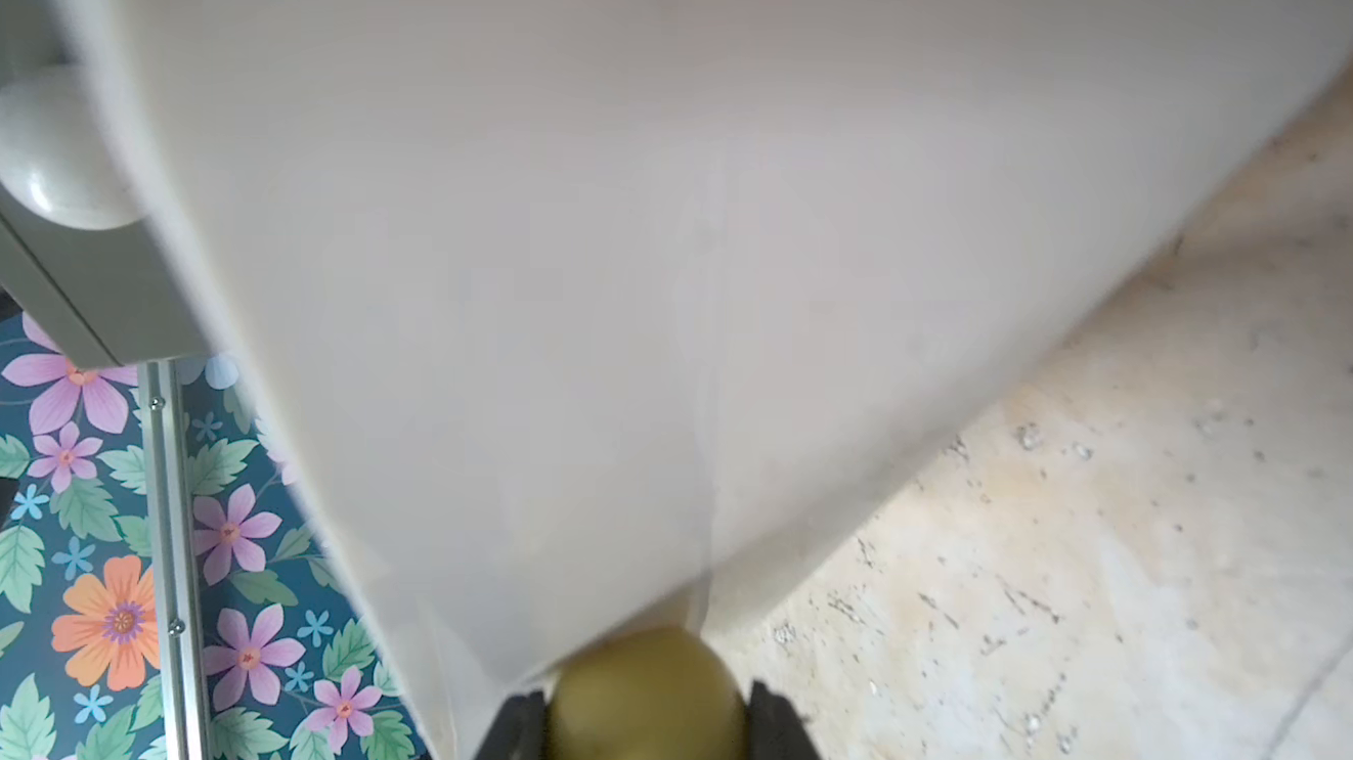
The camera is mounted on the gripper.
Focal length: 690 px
<question>Quick one: is the white knob under 0.009 m wide? True or false?</question>
<answer>false</answer>
<question>Depth of the white knob from the viewer (m)?</question>
<answer>0.127 m</answer>
